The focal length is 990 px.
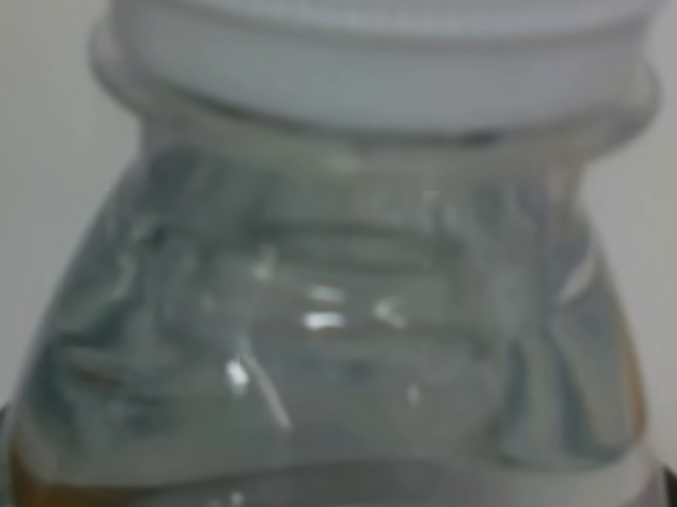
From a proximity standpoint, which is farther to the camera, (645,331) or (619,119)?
(619,119)

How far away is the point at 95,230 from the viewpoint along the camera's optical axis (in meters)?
0.360

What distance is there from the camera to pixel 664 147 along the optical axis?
0.415m

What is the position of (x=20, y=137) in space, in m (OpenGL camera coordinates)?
(-0.133, 0.048, -0.407)

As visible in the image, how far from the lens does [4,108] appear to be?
1.383ft

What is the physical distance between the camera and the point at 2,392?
31.1 centimetres

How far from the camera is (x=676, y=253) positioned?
0.369 meters

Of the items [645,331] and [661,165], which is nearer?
[645,331]

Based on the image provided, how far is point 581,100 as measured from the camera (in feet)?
1.448

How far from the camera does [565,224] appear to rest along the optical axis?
36.9 cm

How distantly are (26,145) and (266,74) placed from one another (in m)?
0.105

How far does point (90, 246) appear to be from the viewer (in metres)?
0.352

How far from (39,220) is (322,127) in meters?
0.127

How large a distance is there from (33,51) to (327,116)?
0.145 m

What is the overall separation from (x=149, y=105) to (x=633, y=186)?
0.203 meters

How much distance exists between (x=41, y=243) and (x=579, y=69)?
0.803 ft

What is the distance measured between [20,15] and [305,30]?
0.155m

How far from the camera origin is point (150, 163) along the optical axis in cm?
39.0

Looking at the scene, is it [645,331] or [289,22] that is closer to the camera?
[645,331]

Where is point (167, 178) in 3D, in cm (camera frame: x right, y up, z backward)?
(-6.6, 2.9, -38.1)

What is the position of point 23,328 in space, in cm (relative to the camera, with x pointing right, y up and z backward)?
(-10.6, -2.5, -32.9)
